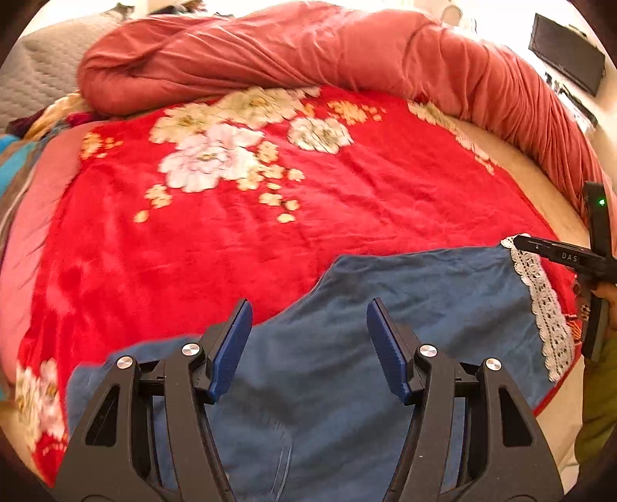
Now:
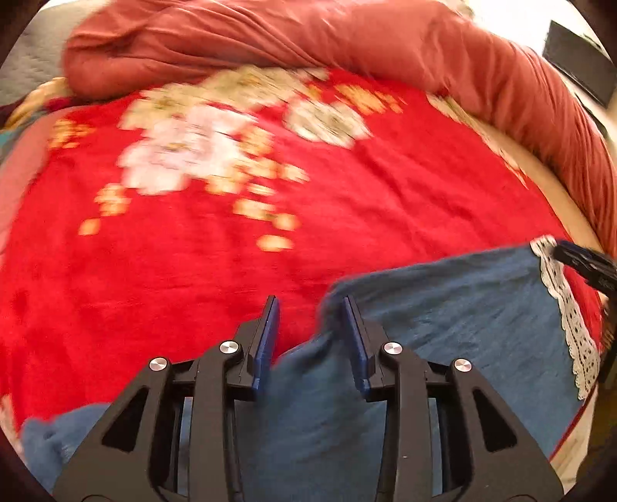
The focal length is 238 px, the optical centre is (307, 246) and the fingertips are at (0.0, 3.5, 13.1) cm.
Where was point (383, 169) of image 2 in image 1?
[362, 168]
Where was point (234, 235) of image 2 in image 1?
[259, 216]
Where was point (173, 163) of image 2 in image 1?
[208, 169]
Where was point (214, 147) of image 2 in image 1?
[237, 158]
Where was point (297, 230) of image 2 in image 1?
[301, 210]
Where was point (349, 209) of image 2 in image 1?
[336, 197]
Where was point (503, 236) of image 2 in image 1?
[463, 214]
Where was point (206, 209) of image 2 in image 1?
[238, 200]
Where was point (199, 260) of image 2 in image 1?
[236, 233]
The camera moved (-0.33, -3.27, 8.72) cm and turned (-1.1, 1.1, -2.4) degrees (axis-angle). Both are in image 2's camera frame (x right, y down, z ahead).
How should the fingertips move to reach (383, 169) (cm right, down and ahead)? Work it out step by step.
Match in image 1: (362, 168)
Lens distortion: too large to triangulate
Depth ≈ 23.0 cm
Right of the camera ≈ 7.9 cm
Down from the camera ≈ -8.0 cm
Offset = (right, down, depth) - fingertips = (7.9, -8.0, 23.0) - (0.0, 3.5, 13.1) = (7.9, -11.5, 9.9) cm
Is that point where the fingertips would close? no
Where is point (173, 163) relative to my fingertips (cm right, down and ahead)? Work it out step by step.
Match in image 1: (208, 169)
Lens distortion: too large to triangulate
Depth ≈ 20.3 cm
Right of the camera ≈ -13.7 cm
Down from the camera ≈ -8.4 cm
Offset = (right, down, depth) - fingertips = (-13.7, -8.4, 20.3) - (0.0, 3.5, 13.1) = (-13.7, -11.9, 7.2) cm
Is that point where the fingertips would close? no
